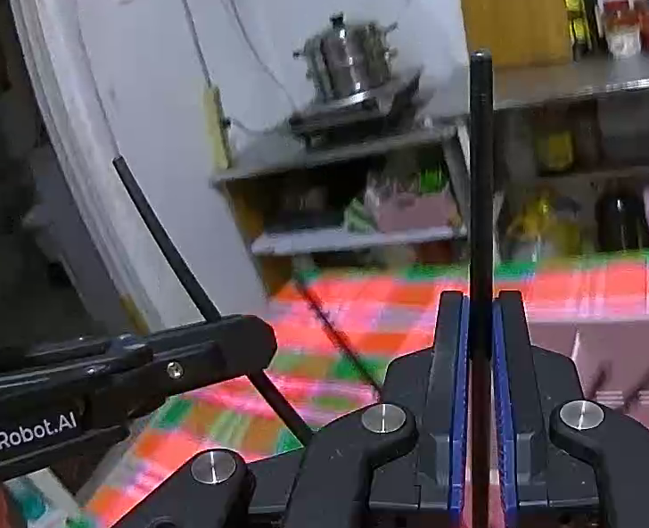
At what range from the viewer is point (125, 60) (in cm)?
130.3

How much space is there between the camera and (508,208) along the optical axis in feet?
5.05

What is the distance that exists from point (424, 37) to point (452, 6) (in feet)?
0.44

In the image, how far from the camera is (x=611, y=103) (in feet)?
4.33

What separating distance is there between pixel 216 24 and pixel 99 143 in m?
0.55

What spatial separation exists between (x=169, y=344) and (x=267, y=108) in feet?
5.62

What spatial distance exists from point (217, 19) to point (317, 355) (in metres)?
1.31

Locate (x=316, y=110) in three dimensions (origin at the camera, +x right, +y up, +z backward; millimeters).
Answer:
(-30, 398, -1405)

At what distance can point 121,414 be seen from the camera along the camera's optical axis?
12.4cm

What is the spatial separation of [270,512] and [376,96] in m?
1.33

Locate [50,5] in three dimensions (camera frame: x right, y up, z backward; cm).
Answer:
(-72.6, 57.7, -113.8)

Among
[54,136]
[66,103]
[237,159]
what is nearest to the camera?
[66,103]

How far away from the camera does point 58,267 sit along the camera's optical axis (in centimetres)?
283.8

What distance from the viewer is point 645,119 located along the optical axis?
1294mm

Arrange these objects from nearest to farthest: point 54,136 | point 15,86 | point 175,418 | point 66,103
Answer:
1. point 175,418
2. point 66,103
3. point 54,136
4. point 15,86

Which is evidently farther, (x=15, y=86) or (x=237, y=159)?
(x=15, y=86)

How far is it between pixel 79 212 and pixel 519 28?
137.1 centimetres

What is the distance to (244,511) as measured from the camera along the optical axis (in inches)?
2.90

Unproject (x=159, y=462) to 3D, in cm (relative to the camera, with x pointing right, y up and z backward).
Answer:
(-17.7, -20.2, -51.8)

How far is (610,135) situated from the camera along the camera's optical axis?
1358 mm

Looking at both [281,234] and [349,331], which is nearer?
[349,331]

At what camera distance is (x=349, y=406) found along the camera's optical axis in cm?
49.7

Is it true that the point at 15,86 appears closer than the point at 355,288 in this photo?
No
